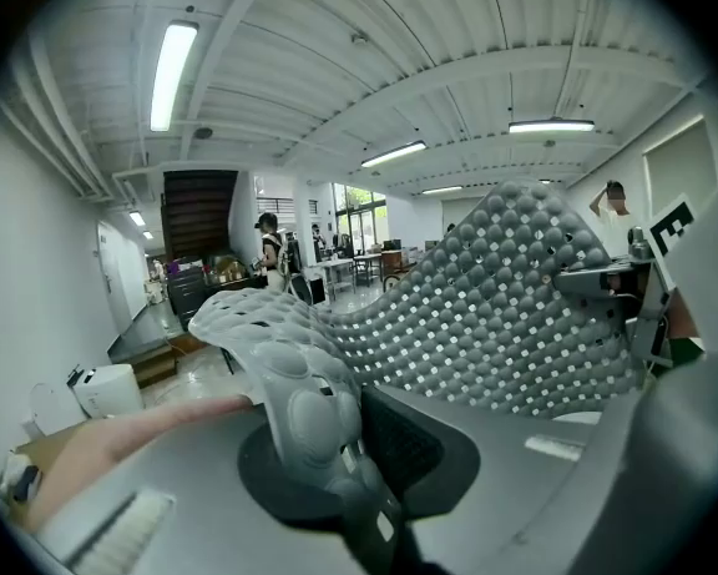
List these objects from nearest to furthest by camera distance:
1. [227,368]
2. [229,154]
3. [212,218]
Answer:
[227,368]
[229,154]
[212,218]

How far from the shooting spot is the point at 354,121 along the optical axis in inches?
71.52

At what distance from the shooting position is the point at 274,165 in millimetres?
2659

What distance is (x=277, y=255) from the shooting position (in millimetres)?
2116

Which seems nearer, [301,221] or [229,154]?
[229,154]

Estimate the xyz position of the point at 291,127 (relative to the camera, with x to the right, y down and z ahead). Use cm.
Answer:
(-88.0, -211.1, 198.4)

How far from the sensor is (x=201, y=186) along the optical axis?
2319mm

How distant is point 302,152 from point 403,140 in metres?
1.645

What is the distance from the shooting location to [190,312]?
2.071m

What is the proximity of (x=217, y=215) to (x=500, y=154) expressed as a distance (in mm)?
5689

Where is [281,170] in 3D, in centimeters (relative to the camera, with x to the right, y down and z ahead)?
(-130.8, -199.9, 278.3)

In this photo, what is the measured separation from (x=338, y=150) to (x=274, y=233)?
1978 mm

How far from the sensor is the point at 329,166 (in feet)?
11.462

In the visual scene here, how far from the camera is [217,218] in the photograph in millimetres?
3059

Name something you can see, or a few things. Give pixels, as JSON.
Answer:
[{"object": "sheet", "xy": [493, 312]}]

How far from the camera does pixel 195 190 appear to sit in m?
2.285

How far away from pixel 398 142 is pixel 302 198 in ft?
6.343

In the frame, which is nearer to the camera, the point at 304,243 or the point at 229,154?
the point at 229,154
